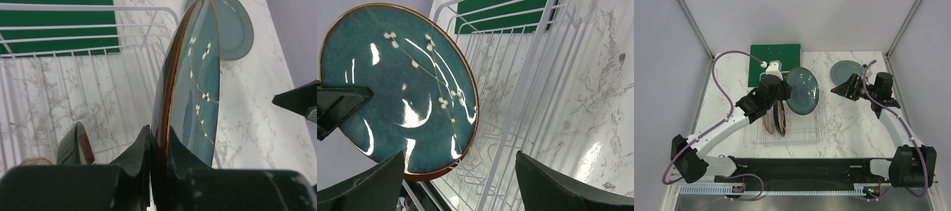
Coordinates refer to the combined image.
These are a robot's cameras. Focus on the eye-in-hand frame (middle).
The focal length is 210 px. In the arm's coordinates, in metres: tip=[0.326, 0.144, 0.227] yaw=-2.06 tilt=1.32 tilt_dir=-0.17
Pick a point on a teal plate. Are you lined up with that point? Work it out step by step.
Teal plate: pixel (399, 85)
Going straight down, the gripper lands at: (585, 173)
Gap right in the picture ≈ -0.116 m
Gap up in the picture ≈ 0.107 m
Picture right, in the arm's axes = (cos(yaw), sin(yaw)) = (cos(-2.06), sin(-2.06)) = (-0.470, -0.883)
Picture up, in the arm's axes = (-sin(yaw), cos(yaw)) = (0.883, -0.470)
Move = gap right · picture right + gap up · picture up = -0.116 · (-0.470, -0.883) + 0.107 · (0.883, -0.470) = (0.149, 0.052) m
Goal = tip + move = (0.326, 0.144) + (0.149, 0.052) = (0.475, 0.196) m
Distance to move = √(0.149² + 0.052²) = 0.158 m
Lined up (within 0.02 m)? 0.158 ≥ 0.02, so no
